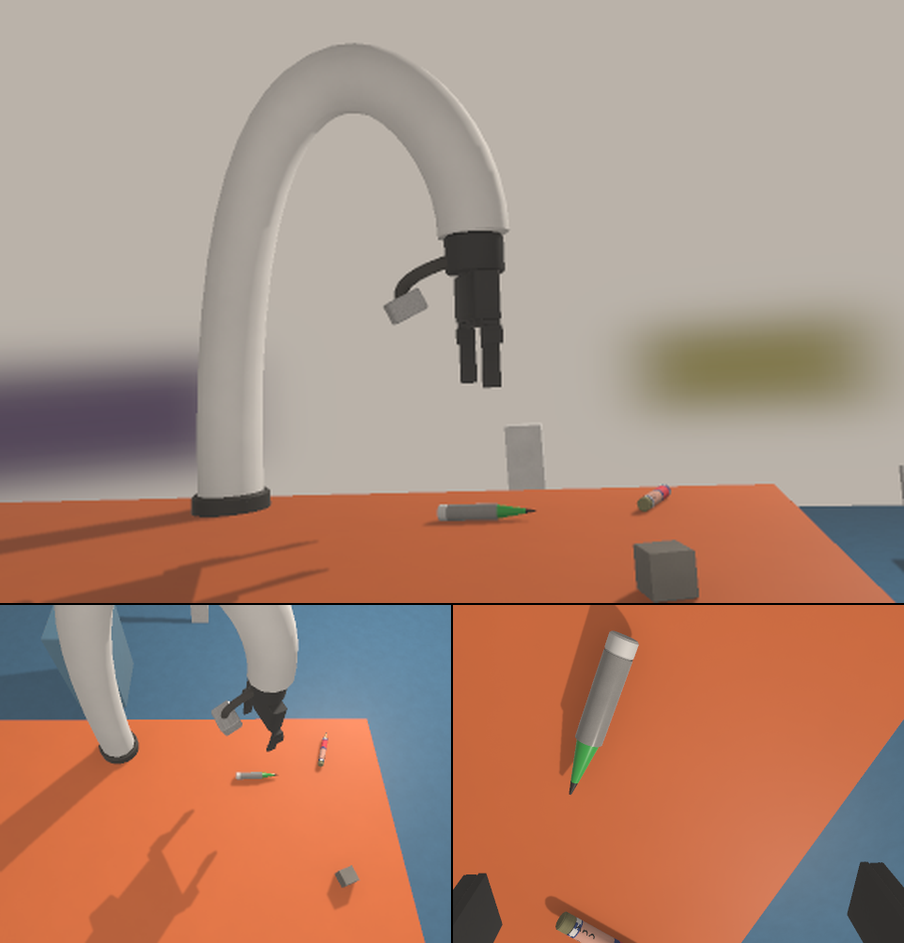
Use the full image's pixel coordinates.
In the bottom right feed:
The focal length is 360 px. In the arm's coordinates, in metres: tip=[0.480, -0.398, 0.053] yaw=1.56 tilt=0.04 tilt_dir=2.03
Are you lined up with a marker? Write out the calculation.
Marker: at (602, 701)
Where the gripper would land: (660, 733)
Error right in the picture ≈ -0.029 m
Error up in the picture ≈ 0.025 m
Picture right, in the arm's axes = (cos(yaw), sin(yaw)) = (cos(1.56), sin(1.56)) = (0.011, 1.000)
Picture up, in the arm's axes = (-sin(yaw), cos(yaw)) = (-1.000, 0.011)
Move = error right × picture right + error up × picture up = -0.029 × (0.011, 1.000) + 0.025 × (-1.000, 0.011) = (-0.025, -0.029) m
Target = tip + move = (0.480, -0.398) + (-0.025, -0.029) = (0.455, -0.427) m
Length of the move = √((-0.025)² + (-0.029)²) = 0.038 m
Lined up (within 0.02 m)? 0.038 ≥ 0.02, so no
